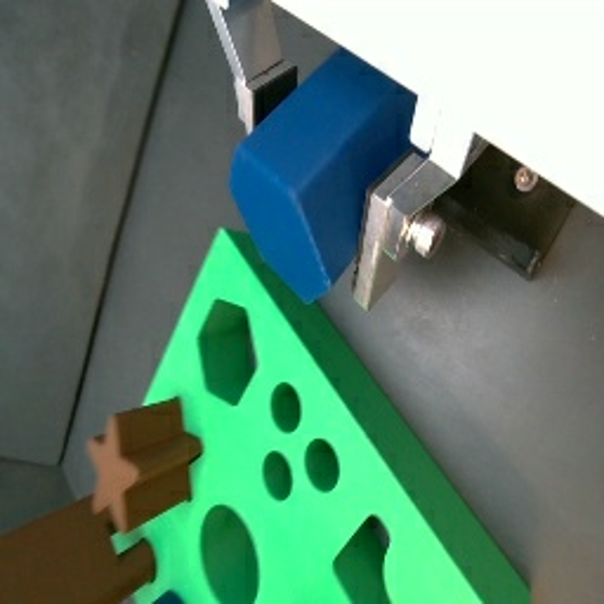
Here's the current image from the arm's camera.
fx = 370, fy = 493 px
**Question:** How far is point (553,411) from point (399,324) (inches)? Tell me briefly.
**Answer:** Around 3.3 in, point to point.

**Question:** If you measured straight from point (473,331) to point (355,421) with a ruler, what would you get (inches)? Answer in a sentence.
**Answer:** I'd say 3.1 in.

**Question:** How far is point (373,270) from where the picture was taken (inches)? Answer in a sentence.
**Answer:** That's 4.8 in.

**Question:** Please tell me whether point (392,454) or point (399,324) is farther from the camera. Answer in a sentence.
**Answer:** My answer is point (399,324).

